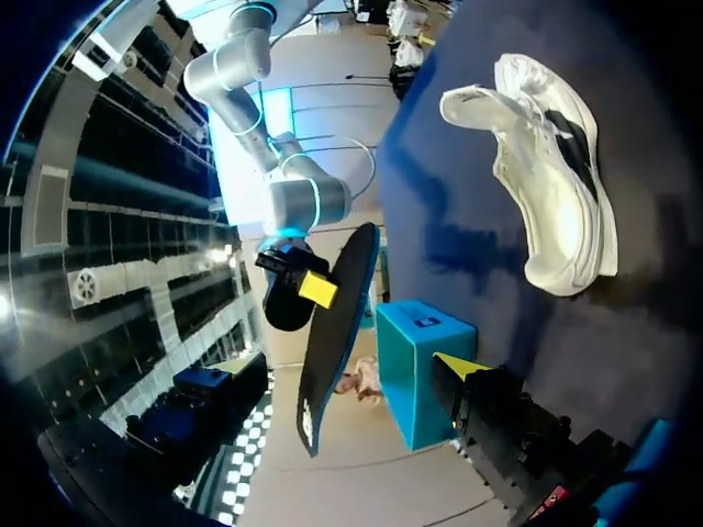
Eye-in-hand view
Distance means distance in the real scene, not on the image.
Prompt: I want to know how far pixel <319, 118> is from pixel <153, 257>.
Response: Roughly 12.5 feet.

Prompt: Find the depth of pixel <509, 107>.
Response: Approximately 0.3 feet.

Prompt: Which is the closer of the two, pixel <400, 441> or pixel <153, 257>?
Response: The nearer one is pixel <400, 441>.

